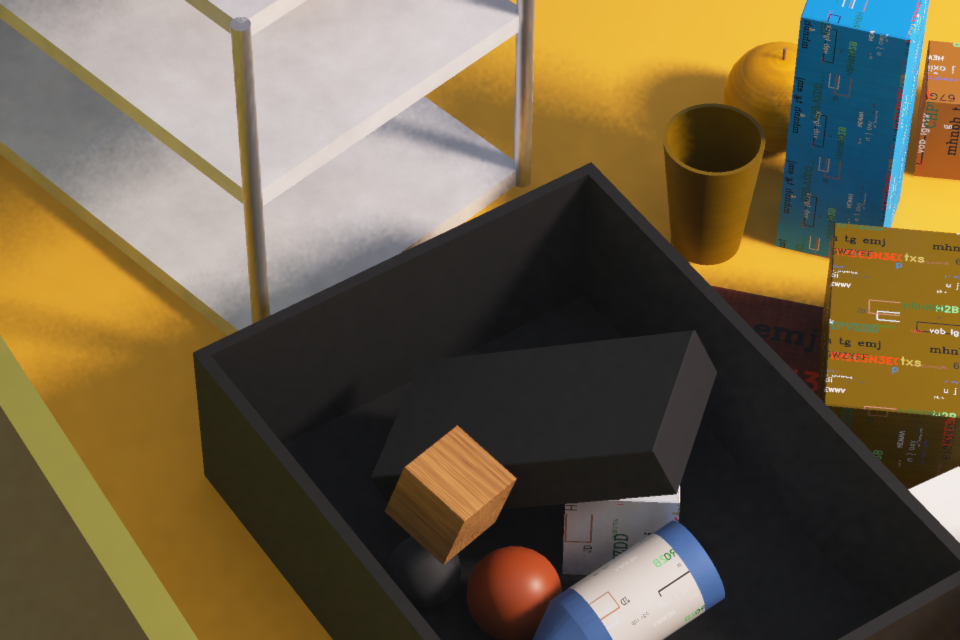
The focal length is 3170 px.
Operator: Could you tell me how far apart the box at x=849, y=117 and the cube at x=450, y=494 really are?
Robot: ~0.40 m.
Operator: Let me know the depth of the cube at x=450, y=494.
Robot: ~1.87 m.
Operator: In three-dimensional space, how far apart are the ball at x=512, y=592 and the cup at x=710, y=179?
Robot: ~0.34 m.
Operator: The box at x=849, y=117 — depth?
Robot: ~2.07 m.
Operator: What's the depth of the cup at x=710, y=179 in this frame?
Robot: ~2.09 m.
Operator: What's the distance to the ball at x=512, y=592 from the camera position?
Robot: ~1.91 m.
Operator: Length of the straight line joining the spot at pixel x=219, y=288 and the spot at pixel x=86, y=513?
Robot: ~0.60 m.
